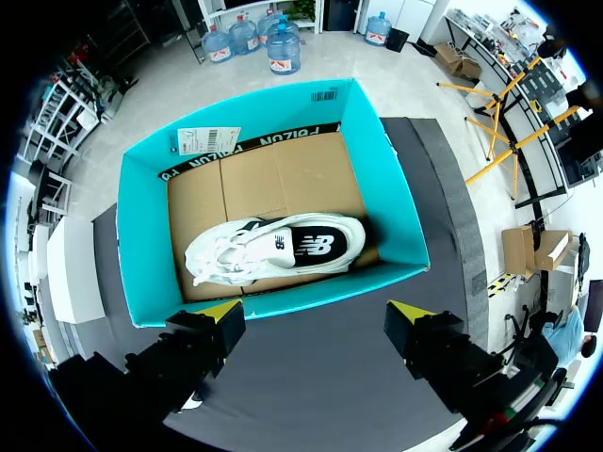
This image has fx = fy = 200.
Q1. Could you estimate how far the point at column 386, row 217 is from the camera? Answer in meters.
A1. Maybe 0.274 m.

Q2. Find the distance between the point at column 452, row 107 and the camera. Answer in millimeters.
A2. It's about 1330 mm away.

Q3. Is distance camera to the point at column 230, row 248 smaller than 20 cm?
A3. no

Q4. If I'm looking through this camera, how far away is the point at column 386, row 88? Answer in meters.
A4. The point at column 386, row 88 sits about 1.317 m away.

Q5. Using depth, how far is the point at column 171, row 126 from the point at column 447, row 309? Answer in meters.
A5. ~0.618 m

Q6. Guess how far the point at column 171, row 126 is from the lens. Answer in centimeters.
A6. I'd estimate 21.0 cm.

